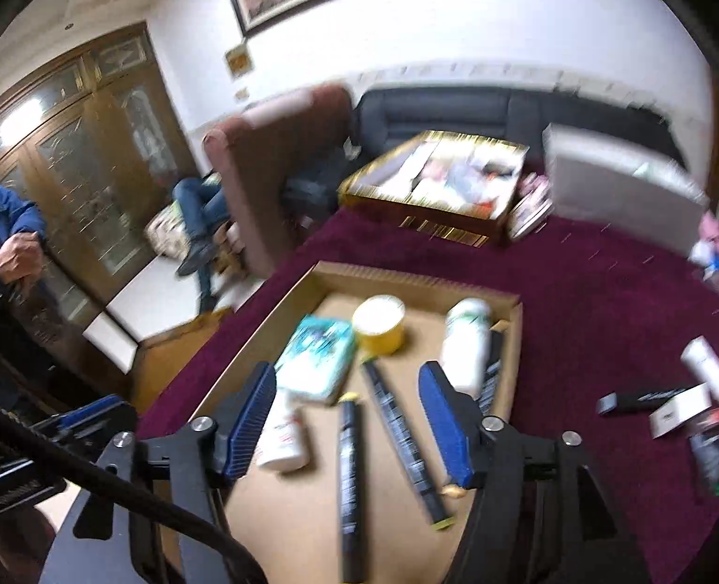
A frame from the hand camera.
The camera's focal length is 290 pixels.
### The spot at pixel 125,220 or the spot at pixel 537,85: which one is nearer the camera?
the spot at pixel 537,85

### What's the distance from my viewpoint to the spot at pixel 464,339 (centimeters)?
approx. 20.2 centimetres

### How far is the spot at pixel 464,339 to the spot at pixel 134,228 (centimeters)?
approx. 305.7 centimetres

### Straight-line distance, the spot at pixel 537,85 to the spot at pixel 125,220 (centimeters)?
approx. 334.7 centimetres

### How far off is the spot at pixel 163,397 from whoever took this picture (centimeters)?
approx. 23.7 centimetres

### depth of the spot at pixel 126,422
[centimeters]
approx. 10.6 centimetres

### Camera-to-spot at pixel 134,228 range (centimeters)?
approx. 214.7 centimetres

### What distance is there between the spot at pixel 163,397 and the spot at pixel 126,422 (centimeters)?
approx. 15.7 centimetres

